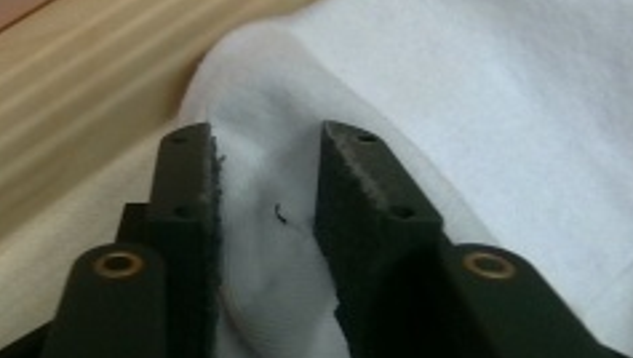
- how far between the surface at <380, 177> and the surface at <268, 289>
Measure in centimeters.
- 2.6 centimeters
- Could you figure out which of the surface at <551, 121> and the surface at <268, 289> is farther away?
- The surface at <551, 121>
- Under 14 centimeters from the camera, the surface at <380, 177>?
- Yes
